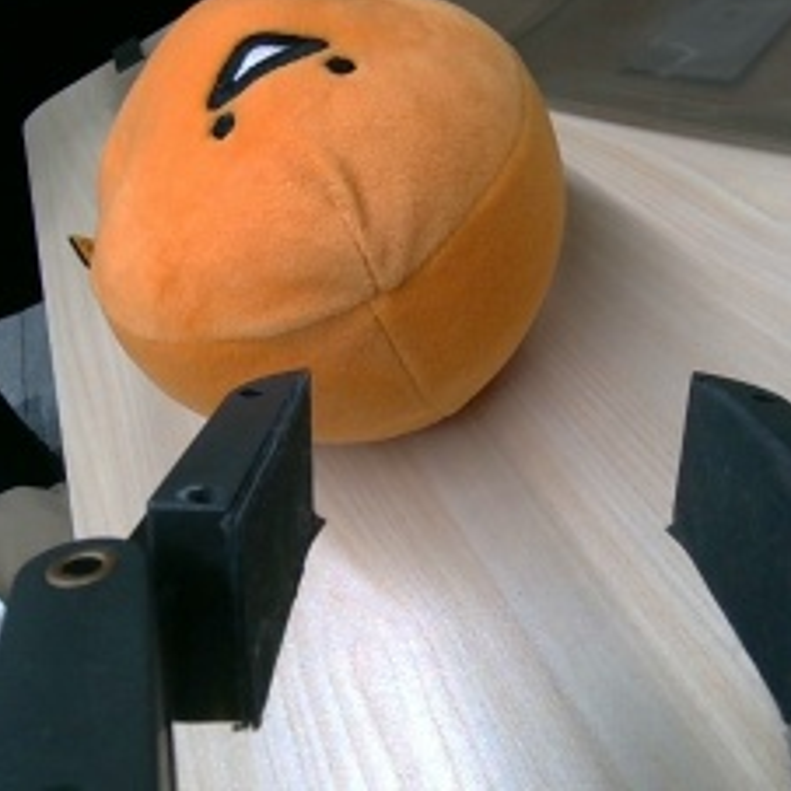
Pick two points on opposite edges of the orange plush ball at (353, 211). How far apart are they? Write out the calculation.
Physical span ≈ 10.6 cm
Endpoints: (107, 148), (555, 263)
Apparent span = √((555 − 107)² + (263 − 148)²) = 463 px
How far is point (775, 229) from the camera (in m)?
0.214
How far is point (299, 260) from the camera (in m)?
0.146
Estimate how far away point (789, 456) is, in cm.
7.8
